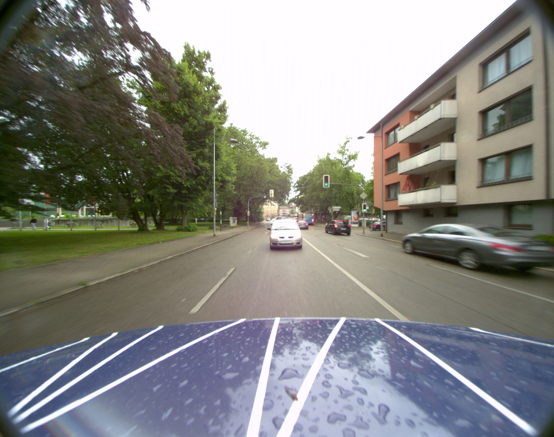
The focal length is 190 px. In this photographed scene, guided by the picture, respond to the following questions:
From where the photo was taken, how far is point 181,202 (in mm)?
20372

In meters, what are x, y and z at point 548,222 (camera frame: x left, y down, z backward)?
(-12.25, 0.10, -8.82)

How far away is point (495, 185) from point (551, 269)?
880 centimetres

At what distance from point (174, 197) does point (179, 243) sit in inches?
325

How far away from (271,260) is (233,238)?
1096cm

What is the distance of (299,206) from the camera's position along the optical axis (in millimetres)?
75448

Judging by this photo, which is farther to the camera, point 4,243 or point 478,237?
point 4,243

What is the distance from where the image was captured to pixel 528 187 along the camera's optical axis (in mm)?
9204

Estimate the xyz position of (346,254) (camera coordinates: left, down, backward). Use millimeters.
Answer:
(-3156, 1558, -9002)

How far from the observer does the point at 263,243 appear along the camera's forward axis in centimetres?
1344

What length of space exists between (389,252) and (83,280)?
1198cm

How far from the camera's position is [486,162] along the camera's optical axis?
37.3 ft

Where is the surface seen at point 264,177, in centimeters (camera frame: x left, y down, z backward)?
(267, -873, -3900)

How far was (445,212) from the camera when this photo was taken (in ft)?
45.9

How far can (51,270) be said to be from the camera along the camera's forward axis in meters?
6.41

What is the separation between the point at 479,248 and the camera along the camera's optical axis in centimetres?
563

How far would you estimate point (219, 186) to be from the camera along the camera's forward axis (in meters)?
20.0

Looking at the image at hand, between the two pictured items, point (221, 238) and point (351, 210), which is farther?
point (351, 210)

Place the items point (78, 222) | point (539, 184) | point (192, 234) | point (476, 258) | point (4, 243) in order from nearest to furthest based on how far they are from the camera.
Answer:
point (476, 258), point (539, 184), point (4, 243), point (192, 234), point (78, 222)

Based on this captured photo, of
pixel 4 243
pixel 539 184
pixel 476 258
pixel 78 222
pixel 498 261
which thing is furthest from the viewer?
pixel 78 222

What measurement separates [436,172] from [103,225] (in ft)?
166

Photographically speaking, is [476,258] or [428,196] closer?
[476,258]

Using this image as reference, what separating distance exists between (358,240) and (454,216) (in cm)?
650
